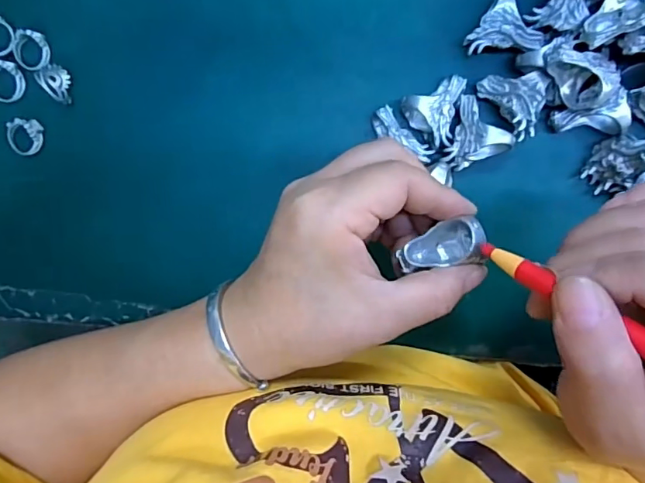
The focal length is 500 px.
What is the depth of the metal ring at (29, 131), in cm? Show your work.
Endpoints: (25, 119), (25, 156)
Actual size ~ 2.2 cm
Apparent size = 156 - 119 = 37 px
Depth = focal length * actual size / apparent size = 500 * 2.2 / 37 = 29.7 cm
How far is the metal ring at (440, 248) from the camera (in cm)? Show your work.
Endpoints: (395, 253), (486, 239)
Actual size ~ 4.0 cm
Apparent size = sqrt((486 - 395)**2 + (253 - 239)**2) = 92 px
Depth = focal length * actual size / apparent size = 500 * 4.0 / 92 = 21.7 cm
